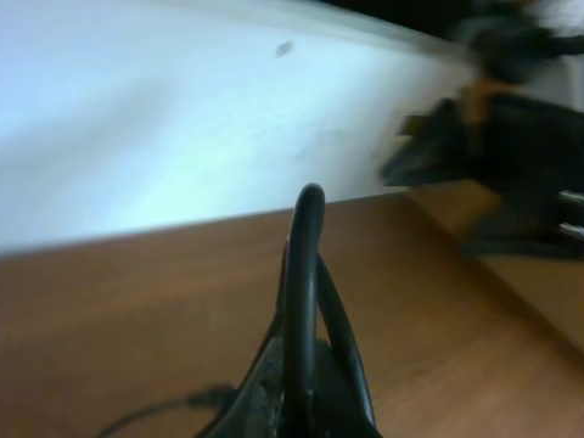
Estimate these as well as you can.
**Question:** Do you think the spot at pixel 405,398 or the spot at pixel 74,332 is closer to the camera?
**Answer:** The spot at pixel 74,332

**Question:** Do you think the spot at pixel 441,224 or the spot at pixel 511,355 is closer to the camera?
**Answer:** The spot at pixel 511,355

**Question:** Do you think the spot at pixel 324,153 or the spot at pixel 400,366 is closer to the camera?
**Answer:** The spot at pixel 400,366

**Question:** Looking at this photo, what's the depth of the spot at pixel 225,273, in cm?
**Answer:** 66.6 cm

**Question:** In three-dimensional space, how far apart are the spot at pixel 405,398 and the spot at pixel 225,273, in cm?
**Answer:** 34.3 cm

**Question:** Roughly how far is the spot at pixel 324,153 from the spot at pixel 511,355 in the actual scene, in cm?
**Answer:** 53.4 cm

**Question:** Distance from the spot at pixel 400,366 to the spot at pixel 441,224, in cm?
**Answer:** 52.7 cm

